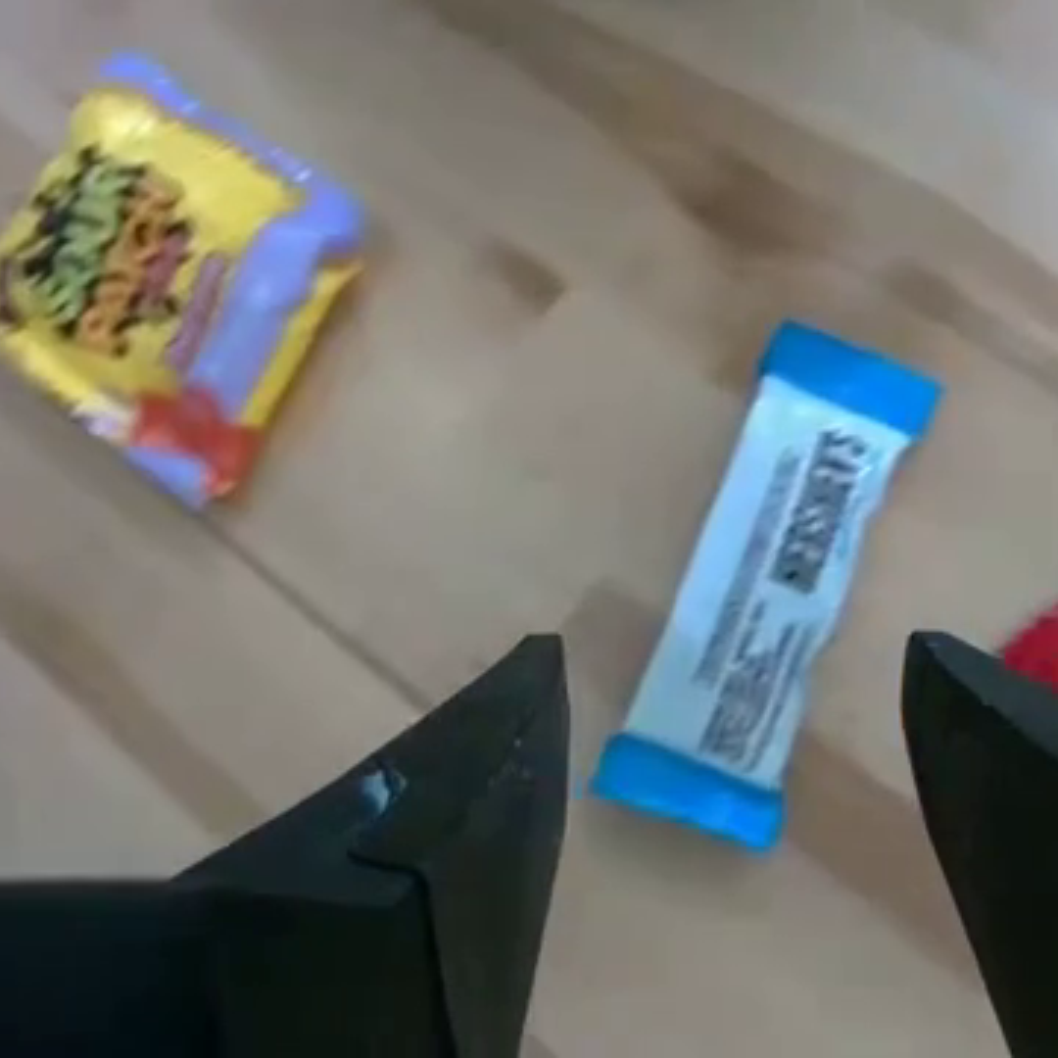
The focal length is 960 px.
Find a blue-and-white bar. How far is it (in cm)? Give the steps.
Pixel: (765, 592)
Endpoints: (681, 820), (854, 348)
Apparent size = sqrt((854 - 681)**2 + (820 - 348)**2) = 503 px
Physical size ~ 9.2 cm
Distance from the camera = focal length * physical size / apparent size = 960 * 9.2 / 503 = 17.6 cm
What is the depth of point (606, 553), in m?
0.189
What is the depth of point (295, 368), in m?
0.198
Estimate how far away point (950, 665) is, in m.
0.098
